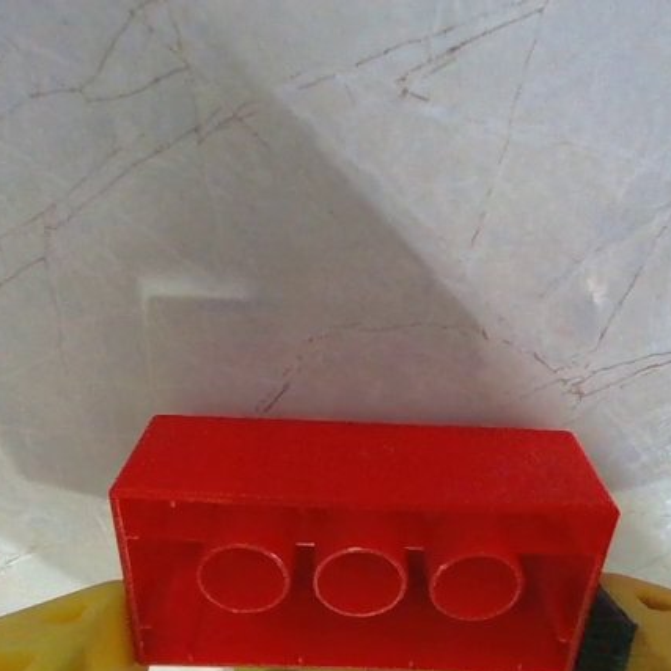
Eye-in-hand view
**Question:** Do you know how wide the red lego seen at (286, 542) is? Use inches. Number only.
**Answer:** 1.3

**Question:** How long would the red lego seen at (286, 542) be if I held it up to a ruler? Use inches. Number only.
**Answer:** 2.4

**Question:** What's the distance from my viewpoint to the red lego seen at (286, 542)? Use inches. Number only.
**Answer:** 3.1

